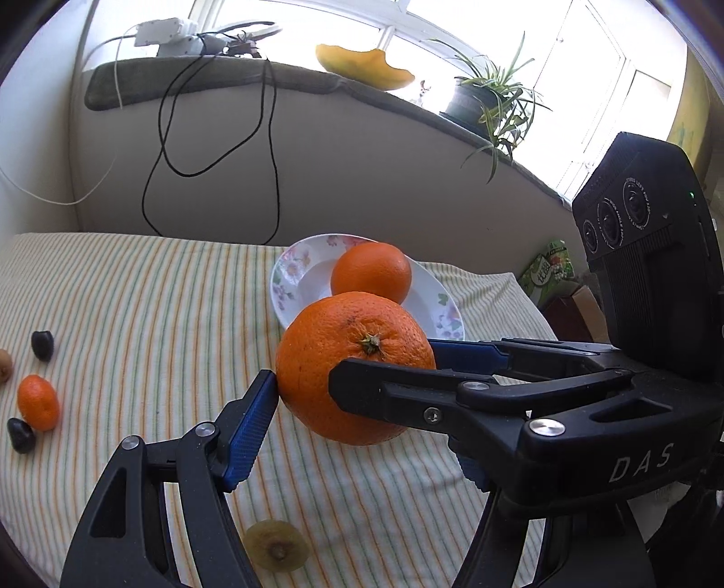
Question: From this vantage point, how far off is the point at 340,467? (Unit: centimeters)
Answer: 15.7

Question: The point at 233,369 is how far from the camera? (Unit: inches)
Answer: 7.1

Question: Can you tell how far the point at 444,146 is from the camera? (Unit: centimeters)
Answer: 43.4

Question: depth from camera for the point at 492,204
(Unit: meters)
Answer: 0.559

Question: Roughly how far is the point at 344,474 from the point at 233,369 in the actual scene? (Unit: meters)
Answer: 0.104

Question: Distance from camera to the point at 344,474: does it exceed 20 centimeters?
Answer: no

